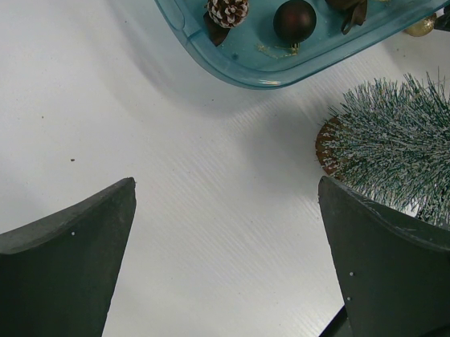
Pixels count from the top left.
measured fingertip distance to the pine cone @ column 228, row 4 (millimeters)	244
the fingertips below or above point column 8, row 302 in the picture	above
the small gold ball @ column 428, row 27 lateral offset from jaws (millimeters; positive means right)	261
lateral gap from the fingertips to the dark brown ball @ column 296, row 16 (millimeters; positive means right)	74
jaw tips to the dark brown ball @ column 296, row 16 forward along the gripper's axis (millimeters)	242
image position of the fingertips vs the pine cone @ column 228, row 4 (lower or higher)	lower
